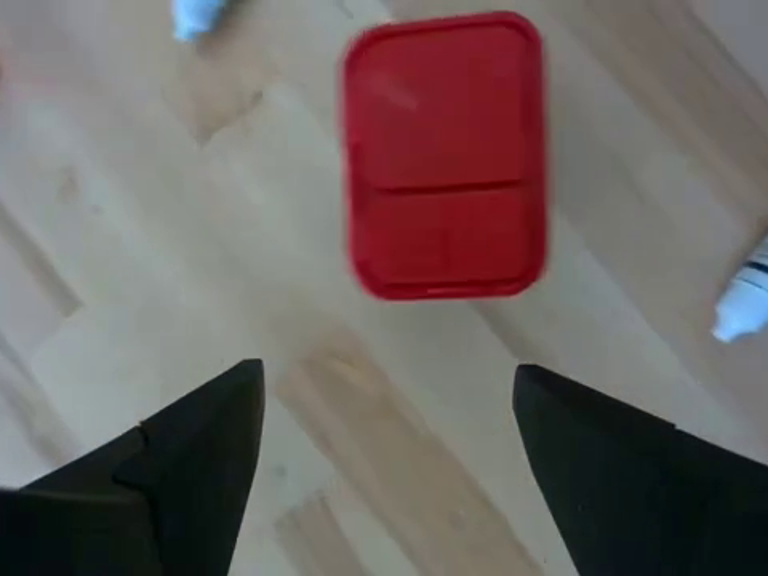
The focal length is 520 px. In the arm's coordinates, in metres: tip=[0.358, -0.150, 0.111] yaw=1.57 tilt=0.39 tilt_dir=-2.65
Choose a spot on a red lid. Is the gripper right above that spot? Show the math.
Red lid: pixel (444, 104)
Going straight down, the gripper lands at: (417, 339)
Offset right in the picture ≈ 0.011 m
Offset up in the picture ≈ 0.062 m
Picture right, in the arm's axes = (cos(yaw), sin(yaw)) = (cos(1.57), sin(1.57)) = (0.001, 1.000)
Picture up, in the arm's axes = (-sin(yaw), cos(yaw)) = (-1.000, 0.001)
Move = offset right * picture right + offset up * picture up = 0.011 * (0.001, 1.000) + 0.062 * (-1.000, 0.001) = (-0.062, 0.011) m
Goal = tip + move = (0.358, -0.150) + (-0.062, 0.011) = (0.296, -0.139) m
Distance to move = sqrt((-0.062)^2 + 0.011^2) = 0.063 m
Lined up (within 0.02 m)? 0.063 >= 0.02, so no
